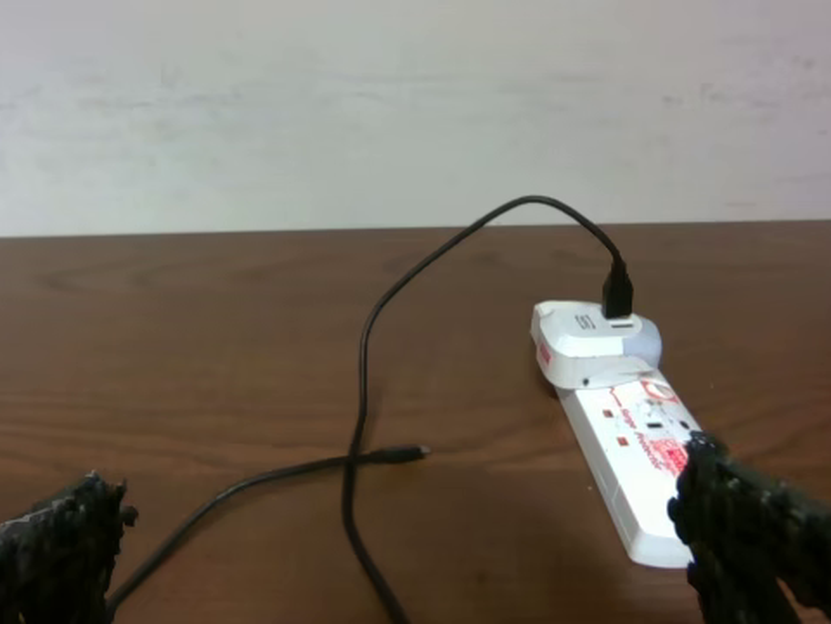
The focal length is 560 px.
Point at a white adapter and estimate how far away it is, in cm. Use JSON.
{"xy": [599, 352], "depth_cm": 32.2}
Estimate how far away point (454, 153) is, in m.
0.570
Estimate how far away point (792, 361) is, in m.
0.390
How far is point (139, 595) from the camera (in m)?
0.255
